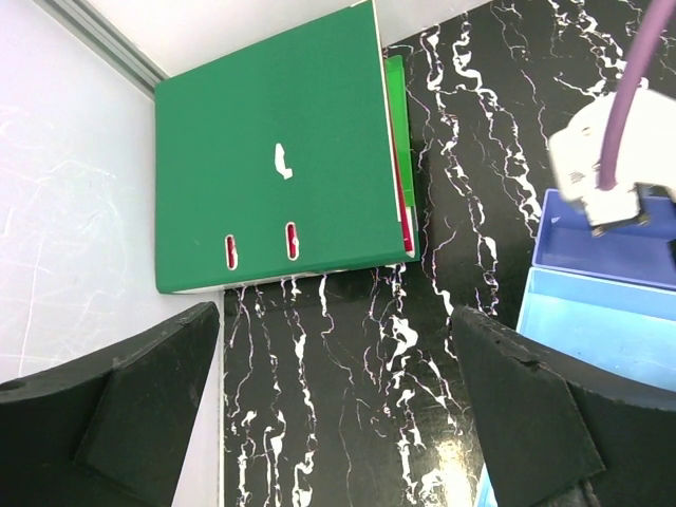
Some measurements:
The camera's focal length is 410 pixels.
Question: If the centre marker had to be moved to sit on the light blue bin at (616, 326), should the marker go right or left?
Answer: right

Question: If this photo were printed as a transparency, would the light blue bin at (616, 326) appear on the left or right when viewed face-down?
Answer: left

